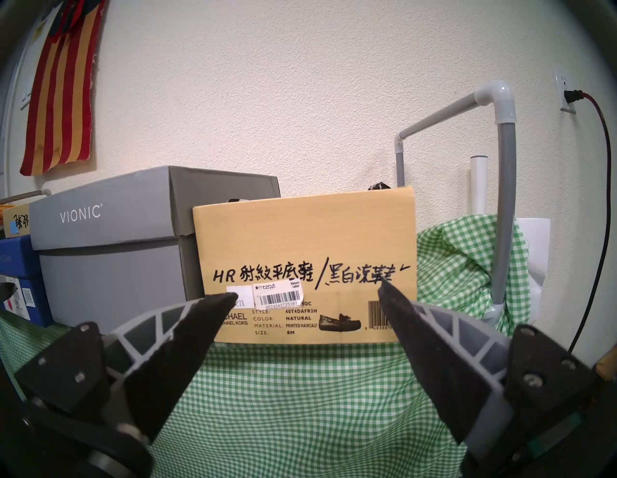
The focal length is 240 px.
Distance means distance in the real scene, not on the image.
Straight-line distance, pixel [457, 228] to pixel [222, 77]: 49 centimeters.
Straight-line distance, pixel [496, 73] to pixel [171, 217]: 62 centimeters.
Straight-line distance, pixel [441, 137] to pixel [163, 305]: 51 centimeters.
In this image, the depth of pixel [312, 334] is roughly 15 centimeters.
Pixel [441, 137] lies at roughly 42 centimeters from the camera.
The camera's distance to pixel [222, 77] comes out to 43 centimeters.
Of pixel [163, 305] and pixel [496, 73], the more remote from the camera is pixel [496, 73].
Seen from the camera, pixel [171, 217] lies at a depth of 14 centimeters.
